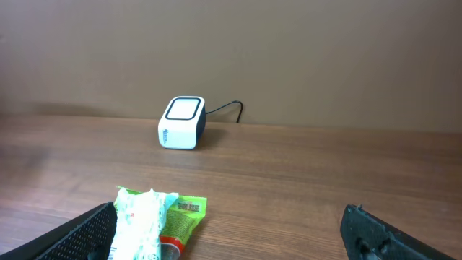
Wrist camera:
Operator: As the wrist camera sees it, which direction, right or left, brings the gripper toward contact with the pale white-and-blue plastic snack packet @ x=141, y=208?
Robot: left
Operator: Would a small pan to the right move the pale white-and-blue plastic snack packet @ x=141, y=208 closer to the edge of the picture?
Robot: yes
